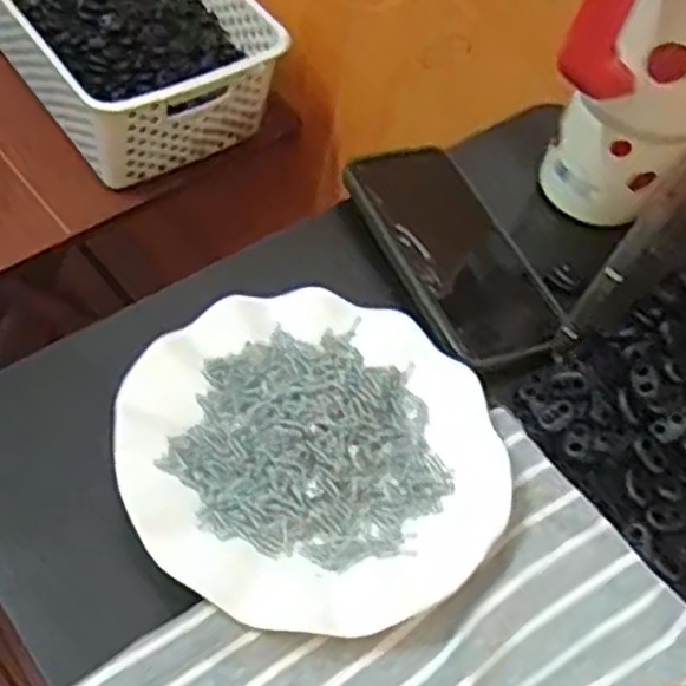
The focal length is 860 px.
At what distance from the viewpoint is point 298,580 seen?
0.390m

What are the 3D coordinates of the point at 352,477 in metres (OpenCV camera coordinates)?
(0.004, 0.066, 0.417)

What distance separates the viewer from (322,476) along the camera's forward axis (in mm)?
419

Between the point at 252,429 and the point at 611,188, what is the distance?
0.273m

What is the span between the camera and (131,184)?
0.818 meters

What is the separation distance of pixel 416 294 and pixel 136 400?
0.635ft

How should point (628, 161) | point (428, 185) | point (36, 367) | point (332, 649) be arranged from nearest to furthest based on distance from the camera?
1. point (332, 649)
2. point (36, 367)
3. point (628, 161)
4. point (428, 185)

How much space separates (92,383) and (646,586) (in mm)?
299

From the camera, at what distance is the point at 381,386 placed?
452 mm

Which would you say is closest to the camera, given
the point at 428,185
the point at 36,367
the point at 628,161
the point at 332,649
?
the point at 332,649

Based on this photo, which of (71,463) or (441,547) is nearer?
(441,547)

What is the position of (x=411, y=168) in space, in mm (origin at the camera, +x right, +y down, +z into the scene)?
(53, -138, 702)

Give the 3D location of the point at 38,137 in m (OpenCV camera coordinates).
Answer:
(-0.301, -0.203, 0.827)

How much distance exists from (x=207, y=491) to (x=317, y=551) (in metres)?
0.059

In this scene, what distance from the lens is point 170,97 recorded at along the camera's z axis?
2.453ft

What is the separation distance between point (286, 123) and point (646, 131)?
505mm

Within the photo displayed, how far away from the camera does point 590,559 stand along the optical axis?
1.405ft

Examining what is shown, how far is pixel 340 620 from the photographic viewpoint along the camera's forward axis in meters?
0.380

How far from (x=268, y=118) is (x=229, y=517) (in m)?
0.618

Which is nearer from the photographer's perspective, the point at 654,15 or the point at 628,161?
the point at 654,15

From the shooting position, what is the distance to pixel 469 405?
0.451 meters

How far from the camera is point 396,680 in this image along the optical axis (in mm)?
381

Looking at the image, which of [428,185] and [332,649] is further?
[428,185]
